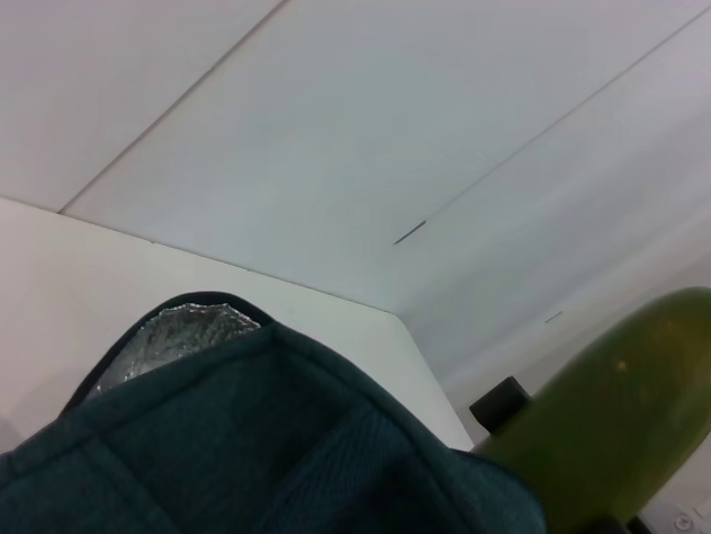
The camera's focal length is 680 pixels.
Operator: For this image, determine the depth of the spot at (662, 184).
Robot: 102.3 cm, roughly.
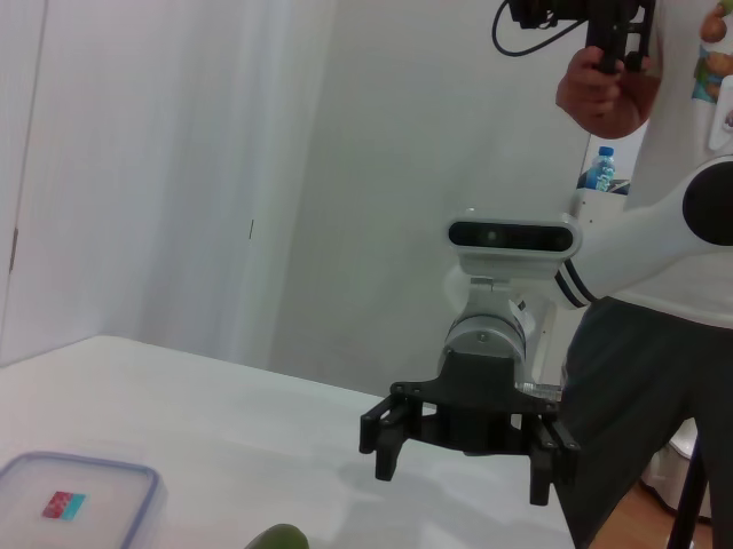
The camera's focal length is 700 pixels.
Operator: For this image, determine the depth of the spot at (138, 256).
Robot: 97.8 cm, roughly.
